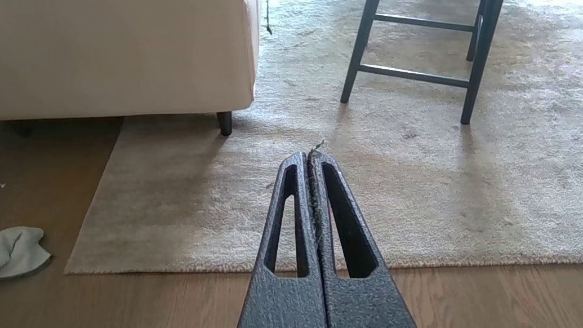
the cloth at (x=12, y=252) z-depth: 80 centimeters
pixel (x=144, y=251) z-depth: 83 centimeters
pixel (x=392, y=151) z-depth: 105 centimeters
